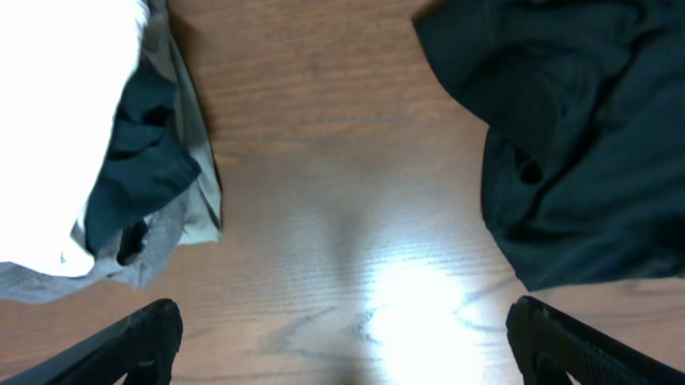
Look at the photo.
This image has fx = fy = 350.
To be in line with the grey garment at column 29, row 287, the fingertips should slide 0.283 meters to the left.
In the gripper's forward direction, the gap from the tips to the grey garment at column 29, row 287 measures 0.169 meters.
